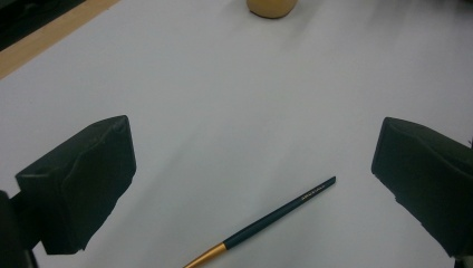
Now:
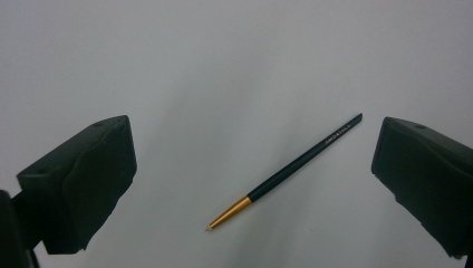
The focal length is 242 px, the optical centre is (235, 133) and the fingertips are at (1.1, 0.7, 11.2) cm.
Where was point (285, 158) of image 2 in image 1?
[263, 209]
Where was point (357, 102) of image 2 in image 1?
[332, 165]
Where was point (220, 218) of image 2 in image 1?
[193, 262]
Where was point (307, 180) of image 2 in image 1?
[284, 233]
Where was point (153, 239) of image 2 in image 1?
out of view
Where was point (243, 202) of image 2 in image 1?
[218, 249]
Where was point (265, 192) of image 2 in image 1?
[241, 240]
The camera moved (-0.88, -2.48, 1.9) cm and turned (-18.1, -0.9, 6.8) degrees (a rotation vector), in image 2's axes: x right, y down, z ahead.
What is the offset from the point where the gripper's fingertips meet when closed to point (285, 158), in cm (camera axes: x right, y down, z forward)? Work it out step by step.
In image 1: (263, 209)
Lens distortion: small
Corrected for the turn = (263, 209) rotated by (18.1, 0.9, -6.8) degrees = (270, 127)
Disparity in y = 127 - 158 = -31 px
Pixels from centre = 127 - 133 = -6 px
Depth = (focal length · move down - pixels from centre · move ahead) / disparity = (242 · (-2.48) - (-6) · 1.9) / (-31) = (-600.16 - (-11.4)) / (-31) = -588.76 / (-31) = 19.0 cm
Right of the camera = (x - centre x) · depth / focal length = (285 - 235) · 19.0 / 242 = 3.9 cm
Down from the camera = (y - centre y) · depth / focal length = (158 - 133) · 19.0 / 242 = 2.0 cm
From the fingertips = (right, down, depth) - fingertips = (3.9, 2.0, 19.0) - (1.1, 0.7, 11.2) = (2.8, 1.3, 7.8) cm
Between the fingers? no
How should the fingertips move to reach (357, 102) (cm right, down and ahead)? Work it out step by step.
In image 1: (332, 165)
Lens distortion: small
Corrected for the turn = (332, 165) rotated by (18.1, 0.9, -6.8) degrees = (337, 76)
Disparity in y = 76 - 102 = -26 px
Pixels from centre = 76 - 133 = -57 px
Depth = (focal length · move down - pixels from centre · move ahead) / disparity = (242 · (-2.48) - (-57) · 1.9) / (-26) = (-600.16 - (-108.3)) / (-26) = -491.86 / (-26) = 18.9 cm
Right of the camera = (x - centre x) · depth / focal length = (357 - 235) · 18.9 / 242 = 9.5 cm
Down from the camera = (y - centre y) · depth / focal length = (102 - 133) · 18.9 / 242 = -2.4 cm
From the fingertips = (right, down, depth) - fingertips = (9.5, -2.4, 18.9) - (1.1, 0.7, 11.2) = (8.4, -3.1, 7.7) cm
Between the fingers? no
